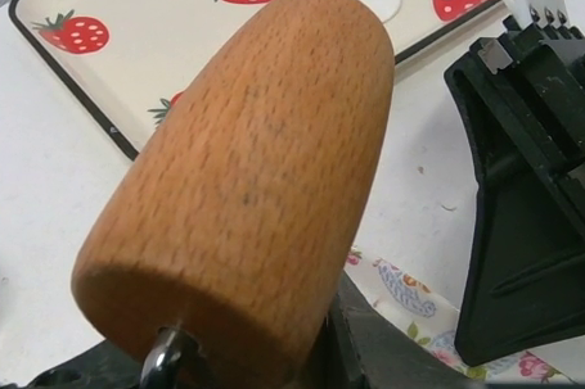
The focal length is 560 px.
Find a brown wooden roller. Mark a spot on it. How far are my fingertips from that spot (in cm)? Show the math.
Where the fingertips would meet: pixel (277, 274), depth ~ 14.9 cm
Brown wooden roller: pixel (214, 252), depth ~ 6.6 cm
Ahead = object depth - fingertip depth = 6.6 - 14.9 = -8.3 cm
Right of the fingertips ~ -0.5 cm
Down from the fingertips ~ -1.2 cm
Distance = sqrt(ahead**2 + right**2 + down**2) = sqrt((-8.3)**2 + (-0.5)**2 + (-1.2)**2) = 8.4 cm
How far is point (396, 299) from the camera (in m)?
0.256
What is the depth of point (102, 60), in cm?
37.9
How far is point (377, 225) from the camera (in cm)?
28.2
